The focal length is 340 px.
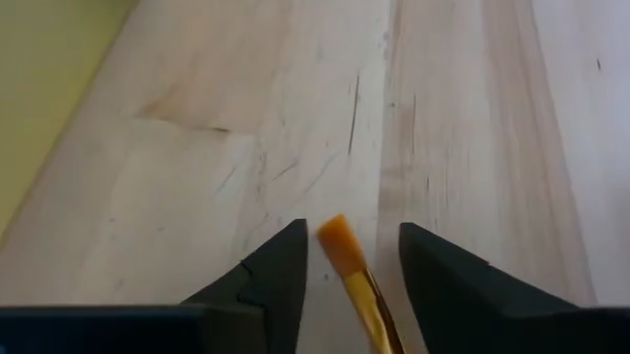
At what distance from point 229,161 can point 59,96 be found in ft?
0.20

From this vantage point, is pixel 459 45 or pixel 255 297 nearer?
pixel 255 297

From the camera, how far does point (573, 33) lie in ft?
0.51

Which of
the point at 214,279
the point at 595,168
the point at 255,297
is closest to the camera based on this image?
the point at 255,297

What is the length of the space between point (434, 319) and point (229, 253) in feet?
0.20

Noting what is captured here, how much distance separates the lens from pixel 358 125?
0.417ft

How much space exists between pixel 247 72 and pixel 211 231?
6.2 centimetres

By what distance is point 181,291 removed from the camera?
0.10 meters

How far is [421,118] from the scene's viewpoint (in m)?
0.13

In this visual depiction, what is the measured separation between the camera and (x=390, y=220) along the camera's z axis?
0.379 feet

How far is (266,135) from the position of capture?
0.401 feet

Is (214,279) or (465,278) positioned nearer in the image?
(465,278)

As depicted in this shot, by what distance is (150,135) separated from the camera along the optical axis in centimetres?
11.8

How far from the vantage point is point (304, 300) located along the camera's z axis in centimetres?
10.4

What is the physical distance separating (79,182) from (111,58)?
0.05 m

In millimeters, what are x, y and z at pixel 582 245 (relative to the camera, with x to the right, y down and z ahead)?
(96, 25, 119)

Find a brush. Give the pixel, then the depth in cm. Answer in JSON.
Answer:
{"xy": [351, 267], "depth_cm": 10.8}

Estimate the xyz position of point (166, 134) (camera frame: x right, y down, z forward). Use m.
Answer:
(-0.051, -0.015, 0.119)
